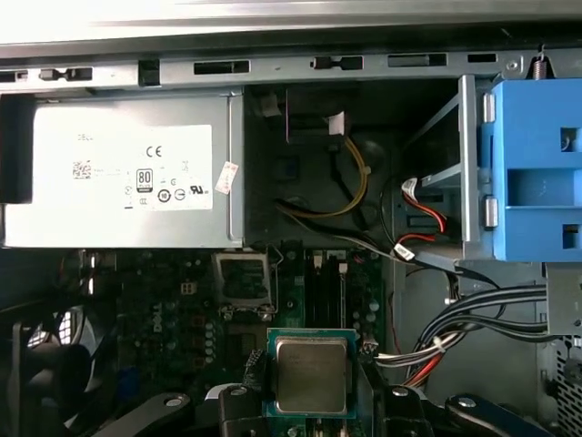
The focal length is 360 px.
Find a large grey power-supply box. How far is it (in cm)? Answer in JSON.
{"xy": [136, 170], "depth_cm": 18.5}
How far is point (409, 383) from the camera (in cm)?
26.4
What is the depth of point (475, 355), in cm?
32.8
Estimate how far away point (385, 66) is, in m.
0.167
